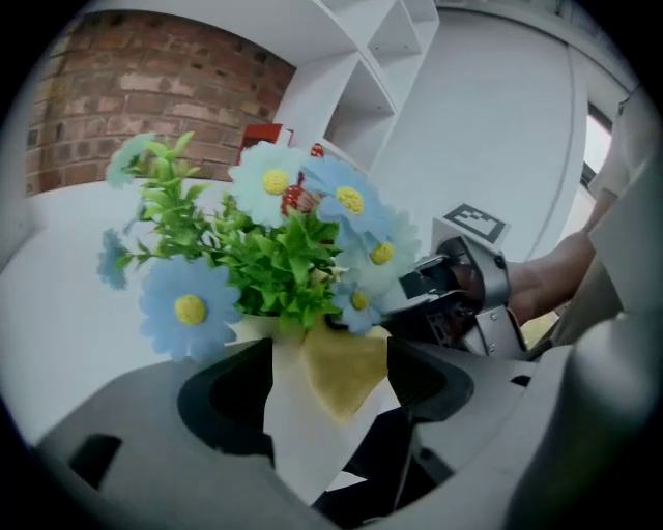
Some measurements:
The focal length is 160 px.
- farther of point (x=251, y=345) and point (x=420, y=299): Point (x=420, y=299).
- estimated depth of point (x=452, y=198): 15.7 in.
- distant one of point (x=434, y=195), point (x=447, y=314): Point (x=434, y=195).
